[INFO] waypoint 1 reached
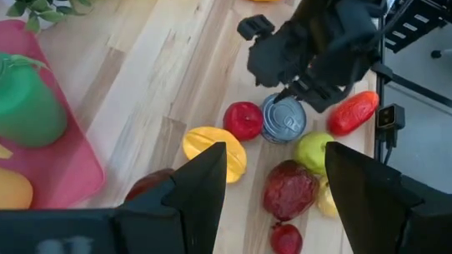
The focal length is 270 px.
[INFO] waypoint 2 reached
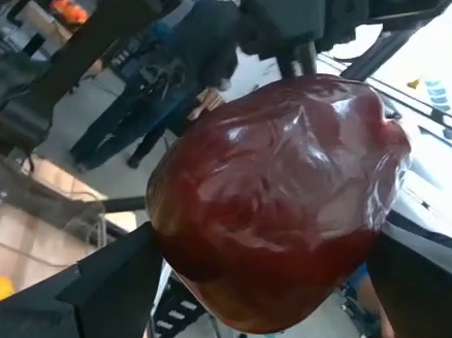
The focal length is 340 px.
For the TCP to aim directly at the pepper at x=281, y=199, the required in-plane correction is 0.00 m to the right and 0.02 m up.
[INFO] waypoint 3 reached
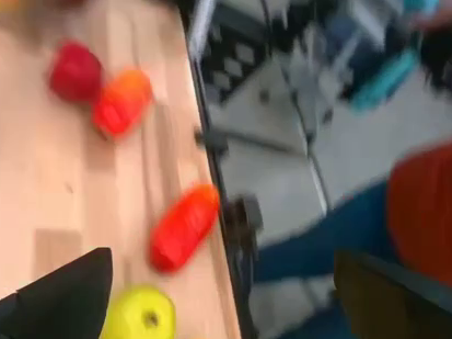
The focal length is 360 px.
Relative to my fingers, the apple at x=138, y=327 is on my left.
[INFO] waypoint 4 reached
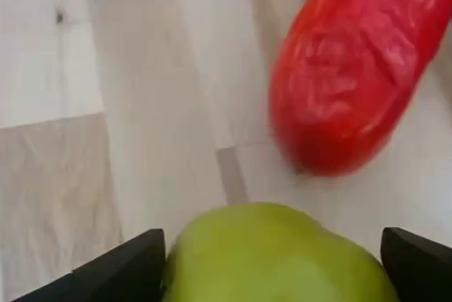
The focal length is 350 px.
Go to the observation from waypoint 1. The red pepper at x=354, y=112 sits 0.50 m from the camera.
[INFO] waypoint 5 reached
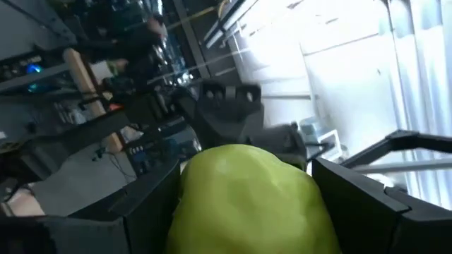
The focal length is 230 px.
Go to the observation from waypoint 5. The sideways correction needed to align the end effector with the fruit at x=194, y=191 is 0.02 m to the left.
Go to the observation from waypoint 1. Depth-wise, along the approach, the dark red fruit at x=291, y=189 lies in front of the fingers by 0.23 m.
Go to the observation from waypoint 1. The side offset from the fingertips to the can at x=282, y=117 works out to 0.04 m to the right.
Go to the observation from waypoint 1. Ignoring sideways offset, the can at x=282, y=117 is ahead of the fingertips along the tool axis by 0.34 m.
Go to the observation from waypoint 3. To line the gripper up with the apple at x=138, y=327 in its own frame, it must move 0.15 m down.
